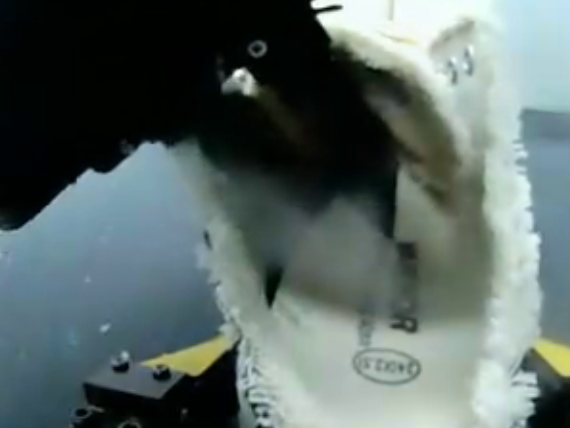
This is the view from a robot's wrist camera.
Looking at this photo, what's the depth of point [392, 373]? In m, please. Estimated at 0.097 metres.
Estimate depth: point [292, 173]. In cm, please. Maybe 11.2 centimetres.
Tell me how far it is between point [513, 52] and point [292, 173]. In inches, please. About 12.5 inches.
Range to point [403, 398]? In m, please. 0.091 metres from the camera.
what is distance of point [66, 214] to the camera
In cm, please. Approximately 21.8 centimetres.
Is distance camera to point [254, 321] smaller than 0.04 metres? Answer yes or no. No
